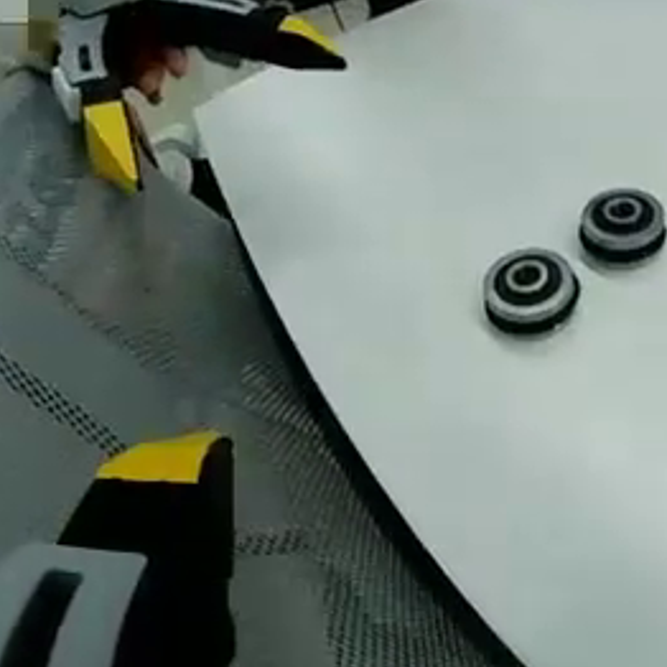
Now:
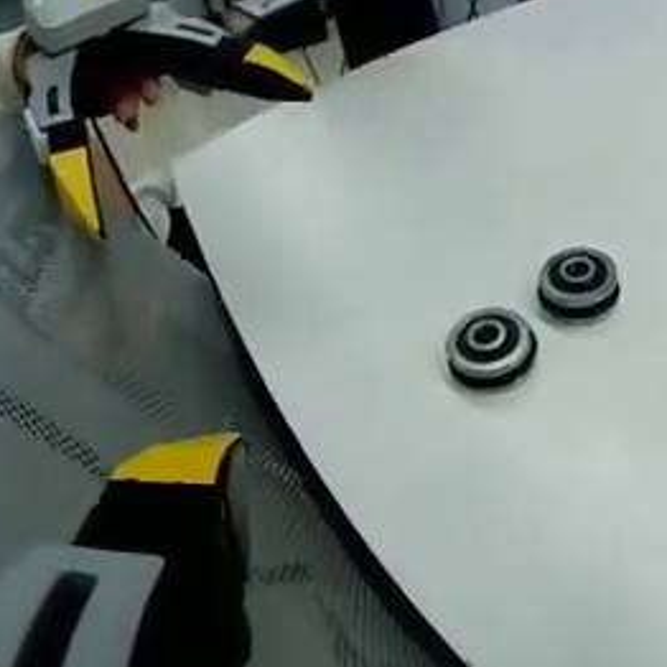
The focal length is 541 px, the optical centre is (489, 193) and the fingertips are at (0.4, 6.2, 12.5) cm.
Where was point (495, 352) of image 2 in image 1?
[535, 295]
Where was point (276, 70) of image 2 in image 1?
[309, 37]
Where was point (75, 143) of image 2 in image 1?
[108, 98]
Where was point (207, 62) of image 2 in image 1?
[237, 30]
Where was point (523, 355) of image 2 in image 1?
[564, 299]
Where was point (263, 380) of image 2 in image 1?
[284, 326]
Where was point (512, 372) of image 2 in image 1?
[552, 318]
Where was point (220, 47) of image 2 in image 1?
[251, 16]
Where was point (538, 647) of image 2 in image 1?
[568, 619]
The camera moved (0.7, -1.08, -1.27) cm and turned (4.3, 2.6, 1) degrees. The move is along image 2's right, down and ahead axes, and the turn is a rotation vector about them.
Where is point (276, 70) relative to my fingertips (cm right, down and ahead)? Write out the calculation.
In image 1: (309, 37)
Lens distortion: too large to triangulate
Depth by eye ≈ 28.7 cm
Right of the camera ≈ -12.2 cm
Down from the camera ≈ -7.1 cm
From the fingertips = (right, down, depth) - fingertips = (-12.2, -7.1, 28.7) - (0.4, 6.2, 12.5) = (-12.6, -13.3, 16.2) cm
Between the fingers? no
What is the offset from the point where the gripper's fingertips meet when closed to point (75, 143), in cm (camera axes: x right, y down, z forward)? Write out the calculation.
In image 1: (108, 98)
Lens distortion: too large to triangulate
Depth by eye ≈ 21.3 cm
Right of the camera ≈ -20.9 cm
Down from the camera ≈ -2.5 cm
From the fingertips = (right, down, depth) - fingertips = (-20.9, -2.5, 21.3) - (0.4, 6.2, 12.5) = (-21.3, -8.7, 8.8) cm
Between the fingers? no
